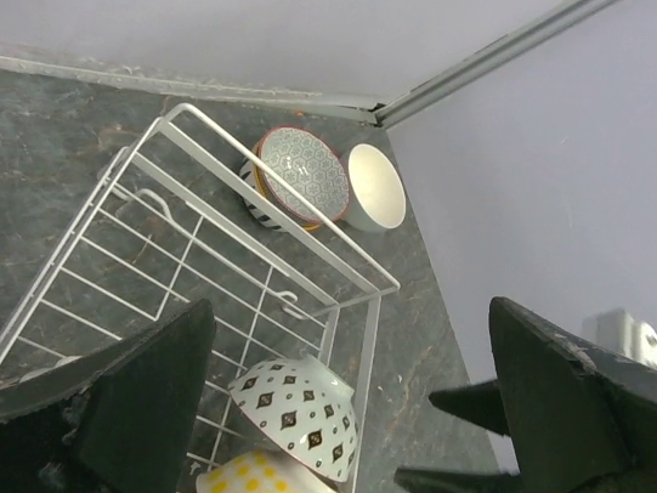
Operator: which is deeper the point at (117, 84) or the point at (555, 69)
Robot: The point at (555, 69).
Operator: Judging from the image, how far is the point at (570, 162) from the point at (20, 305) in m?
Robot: 0.680 metres.
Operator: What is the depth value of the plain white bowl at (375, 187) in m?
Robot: 0.647 metres.
